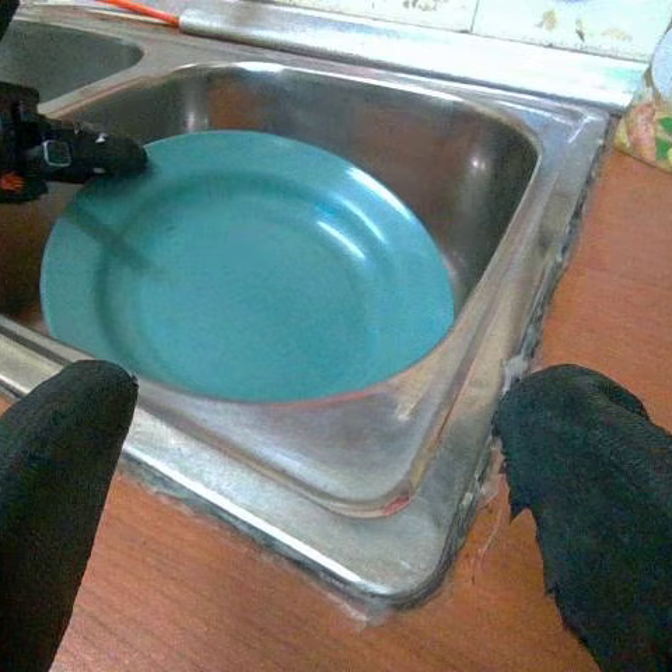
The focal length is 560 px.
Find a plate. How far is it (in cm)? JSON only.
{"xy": [251, 269], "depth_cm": 33.4}
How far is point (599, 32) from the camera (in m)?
0.444
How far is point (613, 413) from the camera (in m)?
0.079
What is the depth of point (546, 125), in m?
0.398
